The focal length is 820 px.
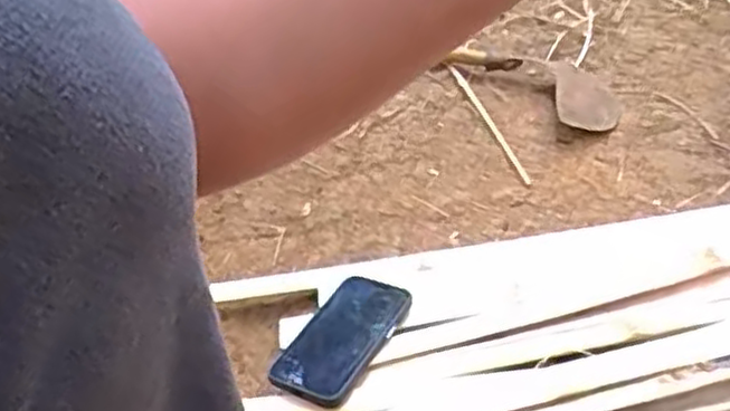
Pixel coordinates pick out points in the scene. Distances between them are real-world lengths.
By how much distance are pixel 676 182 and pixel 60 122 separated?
84.3 centimetres

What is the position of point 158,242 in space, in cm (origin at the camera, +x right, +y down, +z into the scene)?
(-6.1, 1.1, 24.8)

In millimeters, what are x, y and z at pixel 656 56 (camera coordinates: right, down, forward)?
(425, -217, 1179)

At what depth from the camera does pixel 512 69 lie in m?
1.185

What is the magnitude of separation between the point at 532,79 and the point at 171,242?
0.974m

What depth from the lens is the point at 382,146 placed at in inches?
42.79

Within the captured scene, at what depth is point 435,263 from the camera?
2.796ft

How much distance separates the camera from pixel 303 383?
71.5 cm

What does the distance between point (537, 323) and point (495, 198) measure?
22.7cm

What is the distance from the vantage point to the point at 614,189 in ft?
3.060

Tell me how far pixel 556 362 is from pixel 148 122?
0.558m

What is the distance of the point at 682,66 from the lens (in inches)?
44.79

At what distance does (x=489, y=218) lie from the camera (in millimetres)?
918

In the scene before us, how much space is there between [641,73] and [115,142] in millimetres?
1041

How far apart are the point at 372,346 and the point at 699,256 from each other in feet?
1.074

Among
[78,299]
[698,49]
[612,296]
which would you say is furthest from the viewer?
[698,49]

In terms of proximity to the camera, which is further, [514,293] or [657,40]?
[657,40]

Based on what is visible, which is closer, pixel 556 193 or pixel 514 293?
pixel 514 293

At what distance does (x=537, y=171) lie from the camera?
98.4 centimetres

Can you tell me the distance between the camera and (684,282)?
2.522ft

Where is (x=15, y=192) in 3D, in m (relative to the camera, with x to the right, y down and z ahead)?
(-0.086, -0.003, 0.206)

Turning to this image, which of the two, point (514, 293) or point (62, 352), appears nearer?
point (62, 352)

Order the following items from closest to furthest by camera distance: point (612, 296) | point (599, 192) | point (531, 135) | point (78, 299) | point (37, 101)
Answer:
point (37, 101), point (78, 299), point (612, 296), point (599, 192), point (531, 135)
